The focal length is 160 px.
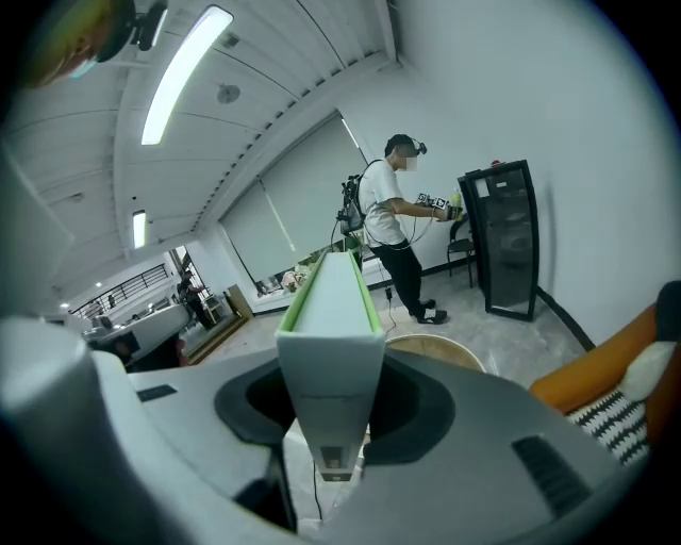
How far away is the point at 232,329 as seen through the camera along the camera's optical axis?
345.4 centimetres

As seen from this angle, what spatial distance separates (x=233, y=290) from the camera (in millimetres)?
3922

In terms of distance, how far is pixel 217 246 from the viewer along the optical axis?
11.739 feet

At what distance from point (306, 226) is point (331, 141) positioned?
1406 mm

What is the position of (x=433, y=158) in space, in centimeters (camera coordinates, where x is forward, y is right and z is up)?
(148.1, 109.7, 127.7)

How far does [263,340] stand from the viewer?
100.90 inches

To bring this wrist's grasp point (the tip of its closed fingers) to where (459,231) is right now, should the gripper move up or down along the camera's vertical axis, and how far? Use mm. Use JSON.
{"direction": "up", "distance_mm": 503}

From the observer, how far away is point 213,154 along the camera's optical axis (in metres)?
1.77

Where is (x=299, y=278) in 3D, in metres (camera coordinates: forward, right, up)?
(2.978, -0.728, -0.178)

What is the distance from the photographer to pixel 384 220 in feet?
3.57

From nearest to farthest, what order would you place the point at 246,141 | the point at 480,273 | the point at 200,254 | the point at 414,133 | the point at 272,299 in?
1. the point at 480,273
2. the point at 414,133
3. the point at 246,141
4. the point at 272,299
5. the point at 200,254

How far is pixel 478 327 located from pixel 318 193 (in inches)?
101.85

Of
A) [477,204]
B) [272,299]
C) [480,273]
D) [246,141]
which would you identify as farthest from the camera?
[272,299]

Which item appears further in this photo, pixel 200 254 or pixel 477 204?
pixel 200 254

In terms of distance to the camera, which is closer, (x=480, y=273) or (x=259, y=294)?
(x=480, y=273)

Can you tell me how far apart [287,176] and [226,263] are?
2.78 m

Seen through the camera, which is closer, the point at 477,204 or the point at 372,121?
the point at 477,204

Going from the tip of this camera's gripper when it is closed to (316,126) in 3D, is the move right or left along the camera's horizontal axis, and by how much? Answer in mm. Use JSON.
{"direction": "left", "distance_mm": 321}

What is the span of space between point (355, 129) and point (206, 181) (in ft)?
8.93

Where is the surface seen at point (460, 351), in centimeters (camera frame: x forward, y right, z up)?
(50.2, 47.8, -32.5)

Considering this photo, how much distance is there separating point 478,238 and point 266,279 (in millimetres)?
3853

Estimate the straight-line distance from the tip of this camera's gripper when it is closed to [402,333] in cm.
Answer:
152.6

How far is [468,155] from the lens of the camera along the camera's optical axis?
1.28 m

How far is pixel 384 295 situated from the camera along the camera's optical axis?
218.8 centimetres

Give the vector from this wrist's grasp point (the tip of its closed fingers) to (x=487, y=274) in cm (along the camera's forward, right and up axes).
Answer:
(82.2, 109.9, 1.5)

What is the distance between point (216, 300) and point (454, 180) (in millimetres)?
6143

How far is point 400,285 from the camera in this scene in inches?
50.10
